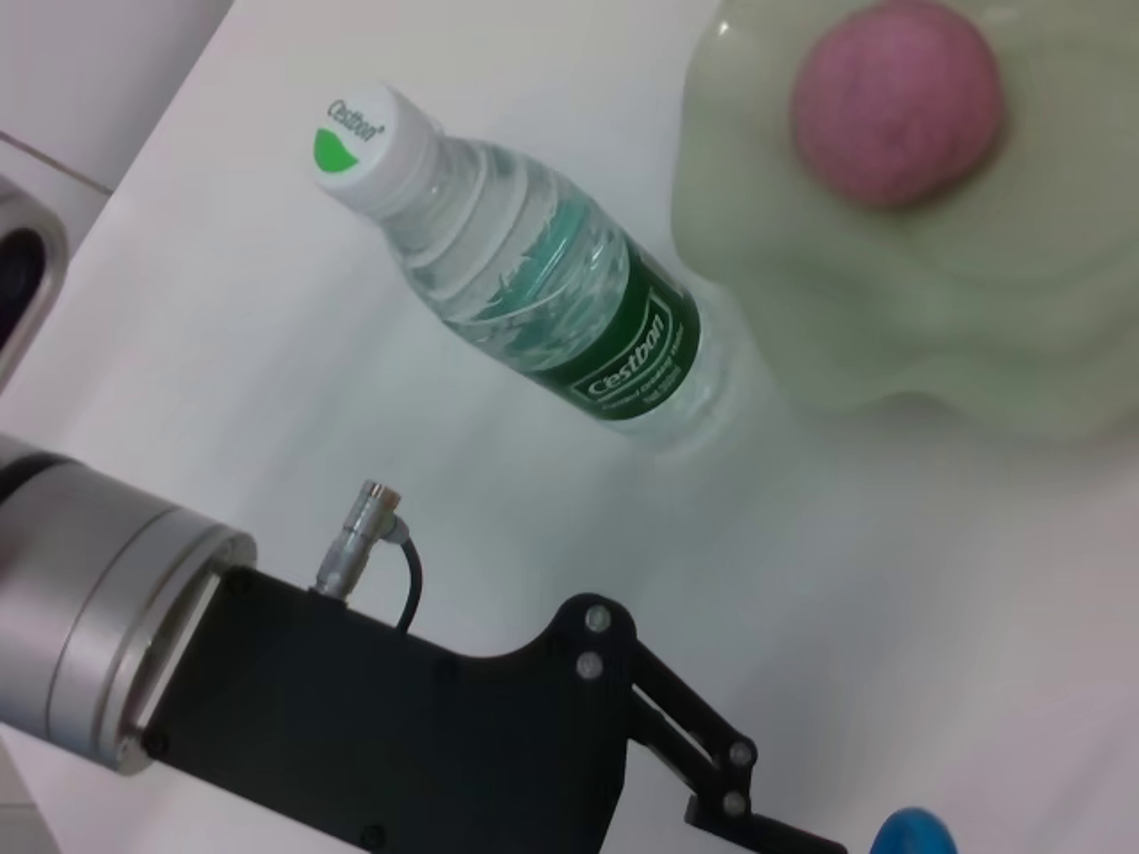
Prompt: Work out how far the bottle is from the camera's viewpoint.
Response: Somewhere near 12.5 inches.

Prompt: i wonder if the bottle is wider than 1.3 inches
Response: Yes.

